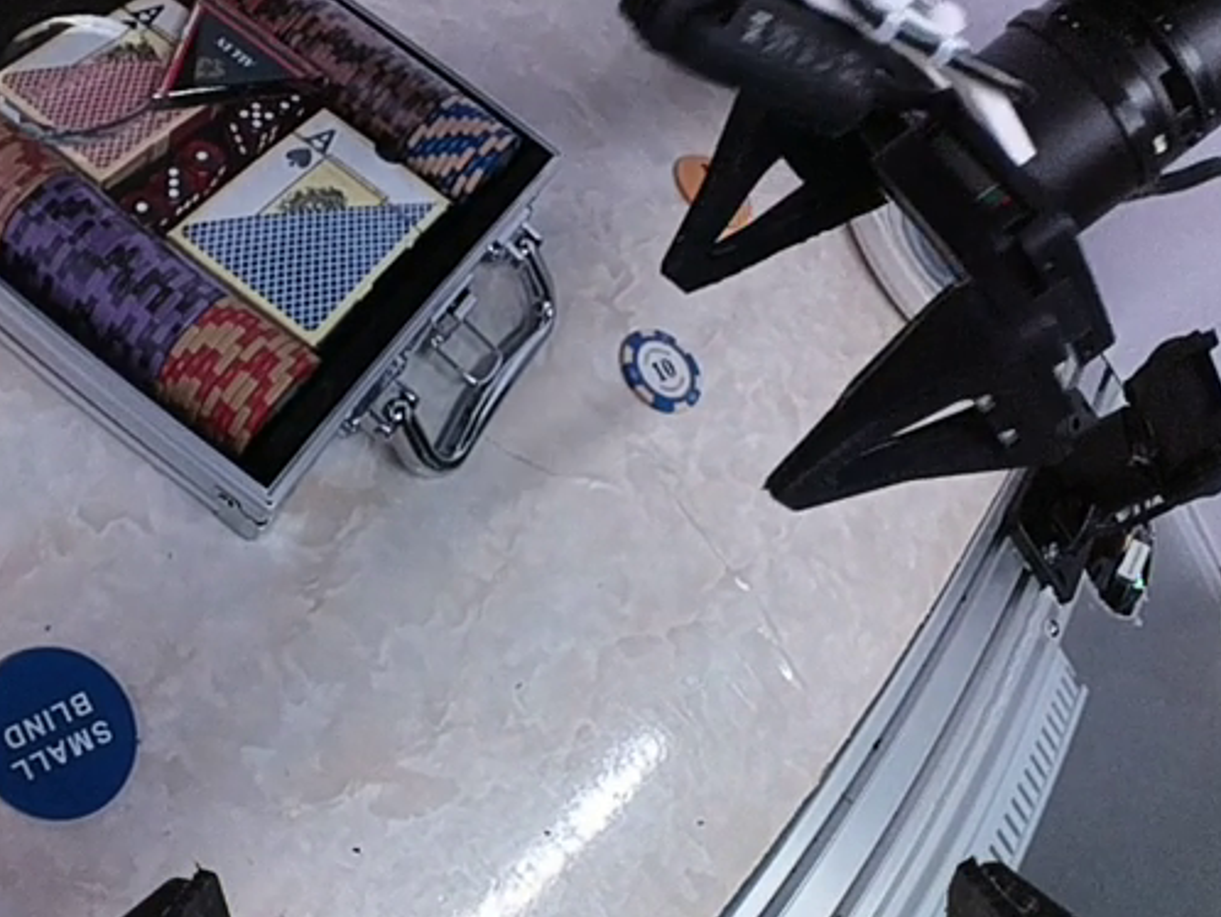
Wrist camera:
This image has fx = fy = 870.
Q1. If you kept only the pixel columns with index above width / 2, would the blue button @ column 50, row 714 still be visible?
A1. no

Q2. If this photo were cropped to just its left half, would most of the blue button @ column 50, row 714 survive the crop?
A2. yes

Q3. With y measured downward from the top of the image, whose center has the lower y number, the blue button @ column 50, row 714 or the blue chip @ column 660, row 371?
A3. the blue chip

